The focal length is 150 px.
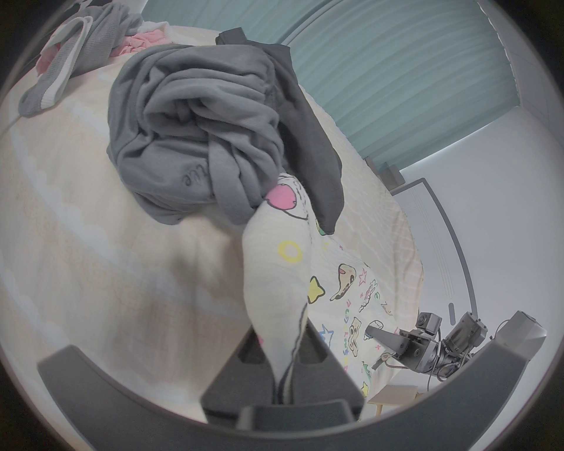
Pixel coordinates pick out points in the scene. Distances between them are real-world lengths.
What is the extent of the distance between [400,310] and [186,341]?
739mm

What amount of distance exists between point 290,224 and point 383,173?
1.966 metres

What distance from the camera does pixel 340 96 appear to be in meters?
1.034

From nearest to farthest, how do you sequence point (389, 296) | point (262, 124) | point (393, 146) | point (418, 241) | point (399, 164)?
point (262, 124) → point (389, 296) → point (418, 241) → point (393, 146) → point (399, 164)

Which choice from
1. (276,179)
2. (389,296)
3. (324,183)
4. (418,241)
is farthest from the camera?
(418,241)

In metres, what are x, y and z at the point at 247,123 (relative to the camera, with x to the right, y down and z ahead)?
(-0.016, -0.048, 0.063)

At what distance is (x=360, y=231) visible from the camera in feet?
1.255

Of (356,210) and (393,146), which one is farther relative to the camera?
(393,146)

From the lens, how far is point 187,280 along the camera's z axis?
0.100 metres

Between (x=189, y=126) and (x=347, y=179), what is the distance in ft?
1.723

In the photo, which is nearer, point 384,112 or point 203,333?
point 203,333

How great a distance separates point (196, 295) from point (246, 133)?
4.51 inches

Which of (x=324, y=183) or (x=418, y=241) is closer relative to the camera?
(x=324, y=183)

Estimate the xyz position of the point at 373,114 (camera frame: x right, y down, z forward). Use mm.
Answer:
(848, -1036, 1083)

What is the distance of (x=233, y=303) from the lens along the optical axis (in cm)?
11.7

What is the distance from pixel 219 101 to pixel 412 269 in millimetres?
1025

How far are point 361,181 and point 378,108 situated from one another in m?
1.059

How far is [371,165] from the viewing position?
1457 mm

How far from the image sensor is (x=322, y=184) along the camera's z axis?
165 mm

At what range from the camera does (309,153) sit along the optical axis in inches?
5.86

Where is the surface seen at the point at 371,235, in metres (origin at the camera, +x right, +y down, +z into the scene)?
(0.289, 0.033, 0.447)

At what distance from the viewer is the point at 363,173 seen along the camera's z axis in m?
0.827

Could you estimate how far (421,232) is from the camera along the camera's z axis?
39.82 inches
